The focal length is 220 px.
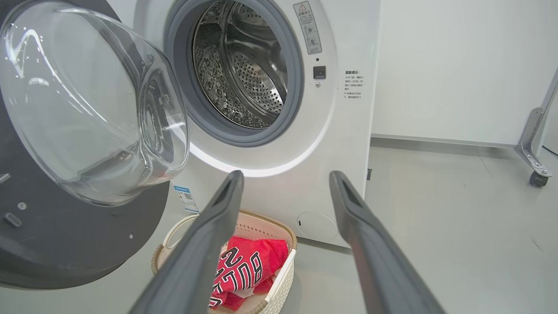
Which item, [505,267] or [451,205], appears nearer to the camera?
[505,267]

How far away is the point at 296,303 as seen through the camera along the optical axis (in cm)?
47.4

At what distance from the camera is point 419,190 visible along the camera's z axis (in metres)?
0.766

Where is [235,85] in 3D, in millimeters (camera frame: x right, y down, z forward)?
(-168, -274, 861)

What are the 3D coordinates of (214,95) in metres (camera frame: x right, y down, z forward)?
(-0.216, -0.206, 0.750)

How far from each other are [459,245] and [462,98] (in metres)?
0.546

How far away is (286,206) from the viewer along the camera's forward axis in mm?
552

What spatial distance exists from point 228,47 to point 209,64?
127 mm

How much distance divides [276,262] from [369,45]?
17.38 inches

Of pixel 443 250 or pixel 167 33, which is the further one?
pixel 443 250

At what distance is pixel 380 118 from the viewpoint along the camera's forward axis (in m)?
0.959

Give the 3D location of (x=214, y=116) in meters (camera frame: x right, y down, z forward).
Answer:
(-0.170, -0.106, 0.584)

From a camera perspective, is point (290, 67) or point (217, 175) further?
point (217, 175)

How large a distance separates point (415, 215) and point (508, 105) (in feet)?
1.757

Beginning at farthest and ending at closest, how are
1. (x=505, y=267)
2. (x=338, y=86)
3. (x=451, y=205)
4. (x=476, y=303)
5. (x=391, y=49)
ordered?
(x=391, y=49)
(x=451, y=205)
(x=505, y=267)
(x=476, y=303)
(x=338, y=86)

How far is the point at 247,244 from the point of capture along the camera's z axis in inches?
19.67

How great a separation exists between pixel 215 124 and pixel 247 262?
1.098ft

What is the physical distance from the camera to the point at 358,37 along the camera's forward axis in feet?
1.082

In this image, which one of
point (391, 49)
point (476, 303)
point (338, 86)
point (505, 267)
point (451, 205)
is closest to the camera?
point (338, 86)

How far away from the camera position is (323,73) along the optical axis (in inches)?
15.21

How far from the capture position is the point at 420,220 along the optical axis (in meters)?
0.650

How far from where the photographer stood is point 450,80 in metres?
0.792

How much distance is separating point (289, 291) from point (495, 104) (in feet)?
3.097
